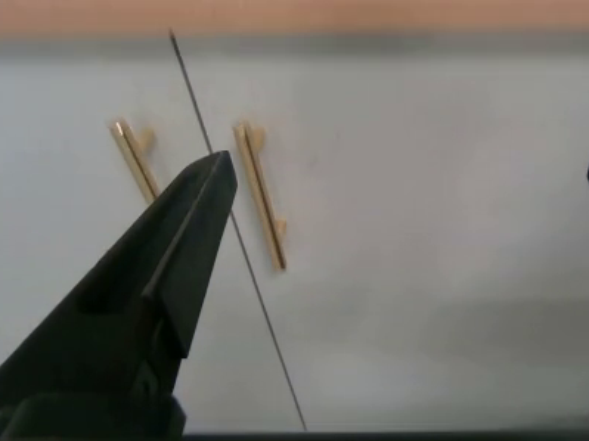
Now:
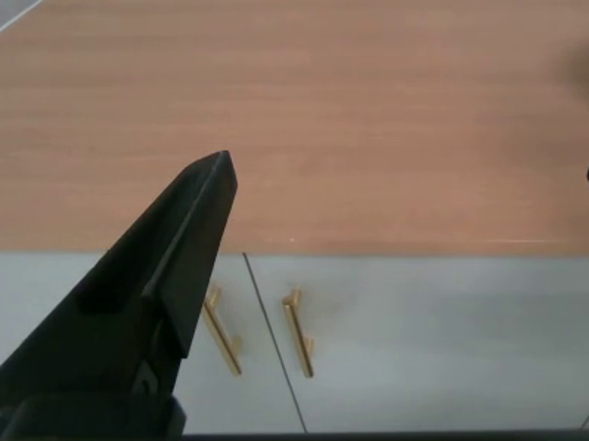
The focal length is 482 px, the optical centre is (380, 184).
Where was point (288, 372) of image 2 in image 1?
[255, 276]
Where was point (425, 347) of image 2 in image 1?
[440, 226]
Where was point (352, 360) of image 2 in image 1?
[339, 253]
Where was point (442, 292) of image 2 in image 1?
[469, 103]
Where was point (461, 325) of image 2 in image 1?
[492, 180]
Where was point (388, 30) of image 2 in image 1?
out of view
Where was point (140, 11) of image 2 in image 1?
out of view
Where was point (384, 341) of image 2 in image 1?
[383, 213]
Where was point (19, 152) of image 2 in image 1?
out of view
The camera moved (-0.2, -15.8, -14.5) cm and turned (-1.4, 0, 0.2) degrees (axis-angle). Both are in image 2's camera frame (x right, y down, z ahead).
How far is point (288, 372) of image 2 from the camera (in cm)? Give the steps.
In image 1: (255, 276)
Lens distortion: small
Without the rotation = (255, 276) rotated by (1.4, 0, -0.2) degrees = (256, 264)
Disparity in y = 264 - 372 = -108 px
Pixels from centre = 264 - 184 = 80 px
Depth = (focal length × move down - pixels from centre × move ahead) / disparity = (482 × (-15.8) - 80 × (-14.5)) / (-108) = (-7615.6 - (-1160)) / (-108) = -6455.6 / (-108) = 59.8 cm
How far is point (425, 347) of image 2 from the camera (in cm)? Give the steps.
In image 1: (440, 226)
Lens distortion: small
Without the rotation = (440, 226) rotated by (1.4, 0, -0.2) degrees = (440, 214)
Disparity in y = 214 - 347 = -133 px
Pixels from centre = 214 - 184 = 30 px
Depth = (focal length × move down - pixels from centre × move ahead) / disparity = (482 × (-15.8) - 30 × (-14.5)) / (-133) = (-7615.6 - (-435)) / (-133) = -7180.6 / (-133) = 54.0 cm
